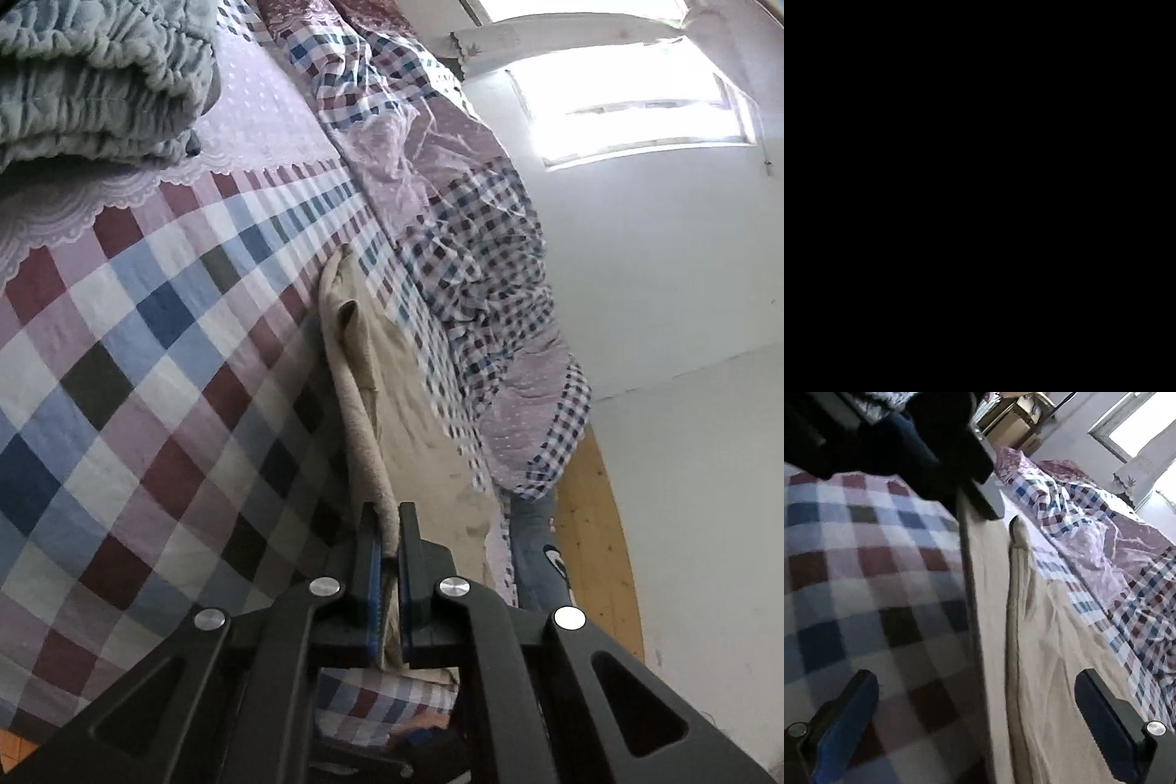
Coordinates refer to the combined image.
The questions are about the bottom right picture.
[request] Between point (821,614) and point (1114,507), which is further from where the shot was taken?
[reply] point (1114,507)
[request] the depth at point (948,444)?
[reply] 8.8 cm
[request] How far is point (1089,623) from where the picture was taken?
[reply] 46.3 cm
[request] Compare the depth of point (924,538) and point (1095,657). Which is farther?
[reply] point (1095,657)
